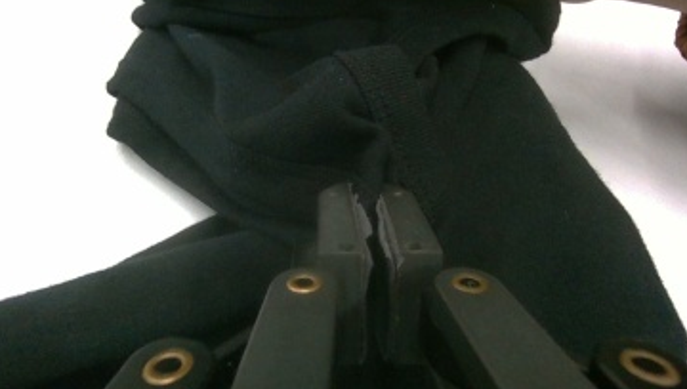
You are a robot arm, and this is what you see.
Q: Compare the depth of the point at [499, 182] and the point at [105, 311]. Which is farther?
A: the point at [499, 182]
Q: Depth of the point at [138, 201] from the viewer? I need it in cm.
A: 14.9 cm
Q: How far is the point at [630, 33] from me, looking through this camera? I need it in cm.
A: 29.2 cm
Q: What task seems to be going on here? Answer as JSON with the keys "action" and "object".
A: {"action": "grasping", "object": "dark cloth"}
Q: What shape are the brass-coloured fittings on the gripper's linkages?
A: They are round rings with a hole in the middle.
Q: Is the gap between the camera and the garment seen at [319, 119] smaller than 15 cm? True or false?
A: true
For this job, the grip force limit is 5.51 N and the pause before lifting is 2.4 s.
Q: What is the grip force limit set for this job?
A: The grip force limit is 5.51 N.
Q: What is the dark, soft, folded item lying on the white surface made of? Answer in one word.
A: Fabric
